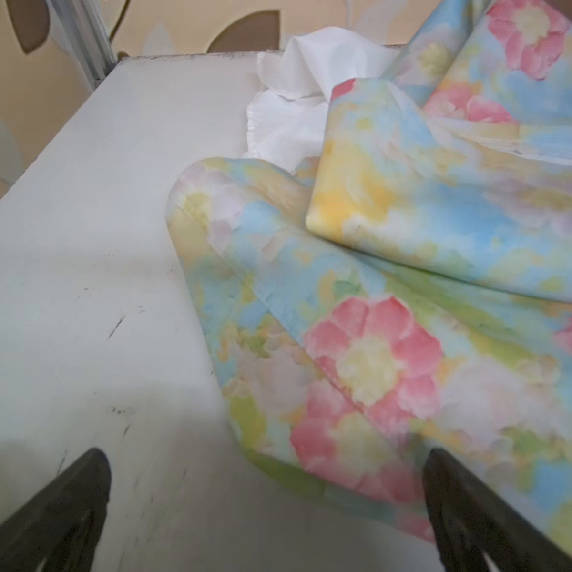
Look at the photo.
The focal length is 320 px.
the flowery cloth near (464, 291) separation from fingertips:
99 mm
